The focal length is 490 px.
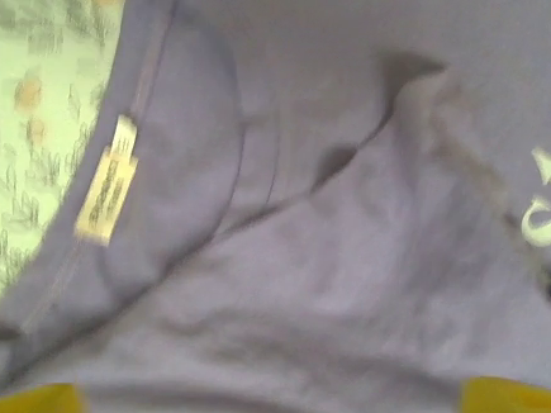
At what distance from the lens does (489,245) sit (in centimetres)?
23.7

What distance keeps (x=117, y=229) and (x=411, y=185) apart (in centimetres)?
14.1

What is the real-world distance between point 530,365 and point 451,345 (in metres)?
0.039

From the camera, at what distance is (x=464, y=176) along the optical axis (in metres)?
0.238

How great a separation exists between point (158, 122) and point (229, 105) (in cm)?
3.5

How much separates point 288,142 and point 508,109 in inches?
4.23

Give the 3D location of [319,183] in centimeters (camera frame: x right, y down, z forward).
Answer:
(2.1, -1.1, 23.6)

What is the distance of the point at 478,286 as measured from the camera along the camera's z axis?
0.773ft

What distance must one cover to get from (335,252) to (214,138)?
79 mm

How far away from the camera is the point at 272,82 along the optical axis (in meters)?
0.237

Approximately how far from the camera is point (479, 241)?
9.32 inches

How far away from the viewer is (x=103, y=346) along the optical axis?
0.228m

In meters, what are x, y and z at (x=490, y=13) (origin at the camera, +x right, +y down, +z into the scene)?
(0.104, -0.093, 0.242)

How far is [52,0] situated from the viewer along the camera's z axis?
23.6 cm

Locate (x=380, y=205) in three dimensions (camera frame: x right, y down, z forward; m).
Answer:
(0.050, 0.000, 0.236)

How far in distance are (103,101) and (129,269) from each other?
8.1 cm

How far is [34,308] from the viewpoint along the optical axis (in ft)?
0.748

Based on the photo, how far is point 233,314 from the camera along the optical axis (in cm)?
23.1
